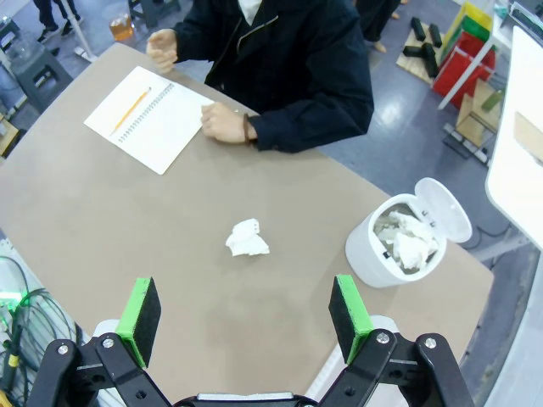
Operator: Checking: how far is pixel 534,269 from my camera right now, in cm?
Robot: 149.5
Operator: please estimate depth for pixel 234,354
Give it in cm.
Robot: 51.1
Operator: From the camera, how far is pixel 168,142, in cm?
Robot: 63.4
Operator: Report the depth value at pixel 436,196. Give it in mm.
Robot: 407
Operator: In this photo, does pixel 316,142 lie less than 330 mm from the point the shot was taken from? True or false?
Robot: False.
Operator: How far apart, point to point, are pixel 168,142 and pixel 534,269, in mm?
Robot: 2220
